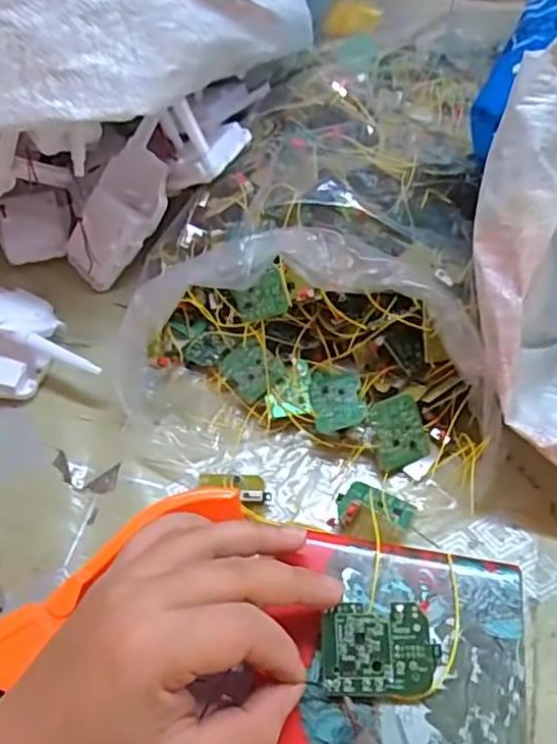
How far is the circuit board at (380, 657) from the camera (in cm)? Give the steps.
Edge pixels: (319, 651), (441, 651)
Real span ≈ 4.8 cm
Apparent span = 441 - 319 = 122 px
Focal length ≈ 610 px
Depth = focal length × real span / apparent span = 610 × 4.8 / 122 = 24.0 cm
